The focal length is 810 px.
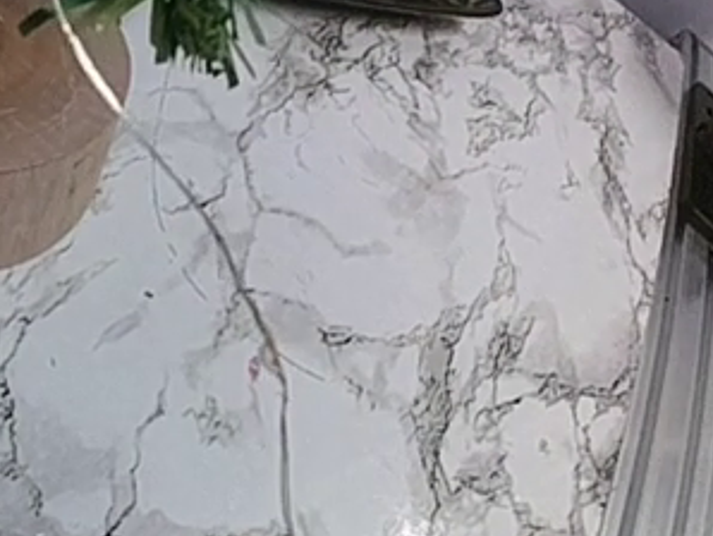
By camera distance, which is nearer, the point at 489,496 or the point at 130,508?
the point at 130,508

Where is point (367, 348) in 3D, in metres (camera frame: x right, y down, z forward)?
(0.004, 0.029, 0.291)

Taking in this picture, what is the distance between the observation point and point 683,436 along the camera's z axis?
1.165ft

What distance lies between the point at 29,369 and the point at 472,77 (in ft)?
0.98

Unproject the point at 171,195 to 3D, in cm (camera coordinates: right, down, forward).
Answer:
(-6.7, -2.7, 28.9)

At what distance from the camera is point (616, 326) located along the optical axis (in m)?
0.37

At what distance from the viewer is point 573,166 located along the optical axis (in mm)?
434

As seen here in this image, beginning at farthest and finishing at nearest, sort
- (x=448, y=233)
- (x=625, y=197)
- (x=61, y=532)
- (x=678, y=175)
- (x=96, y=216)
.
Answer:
(x=678, y=175), (x=625, y=197), (x=448, y=233), (x=96, y=216), (x=61, y=532)

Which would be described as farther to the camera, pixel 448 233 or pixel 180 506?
pixel 448 233

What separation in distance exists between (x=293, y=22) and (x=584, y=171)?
0.18 meters

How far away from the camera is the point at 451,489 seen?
27.3cm

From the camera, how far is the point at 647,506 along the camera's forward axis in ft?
1.04

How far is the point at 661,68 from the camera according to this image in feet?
1.95

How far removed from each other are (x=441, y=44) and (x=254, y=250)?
0.694ft

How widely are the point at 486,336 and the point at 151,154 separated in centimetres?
15.0

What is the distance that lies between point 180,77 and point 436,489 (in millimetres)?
195

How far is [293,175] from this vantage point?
1.064 ft

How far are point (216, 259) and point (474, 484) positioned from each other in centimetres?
12.2

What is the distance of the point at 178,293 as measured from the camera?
0.27 m

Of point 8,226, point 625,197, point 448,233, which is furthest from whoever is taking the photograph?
point 625,197

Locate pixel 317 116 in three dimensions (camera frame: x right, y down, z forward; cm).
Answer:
(-1.7, -6.7, 35.4)

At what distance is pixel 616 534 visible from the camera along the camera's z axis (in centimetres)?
29.9
